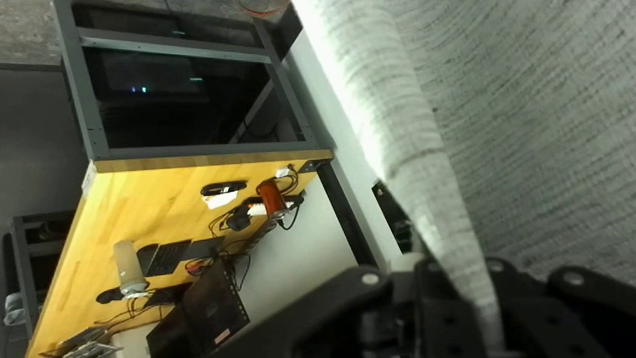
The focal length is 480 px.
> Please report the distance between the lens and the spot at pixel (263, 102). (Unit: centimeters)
approx. 240.9 cm
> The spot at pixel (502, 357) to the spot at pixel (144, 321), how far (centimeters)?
approx. 303.6 cm
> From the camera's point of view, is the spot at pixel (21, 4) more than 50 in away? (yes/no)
yes
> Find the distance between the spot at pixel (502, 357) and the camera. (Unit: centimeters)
approx. 9.4 cm
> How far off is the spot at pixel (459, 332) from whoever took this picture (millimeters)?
approx. 92 mm
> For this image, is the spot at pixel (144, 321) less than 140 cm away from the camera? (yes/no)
no
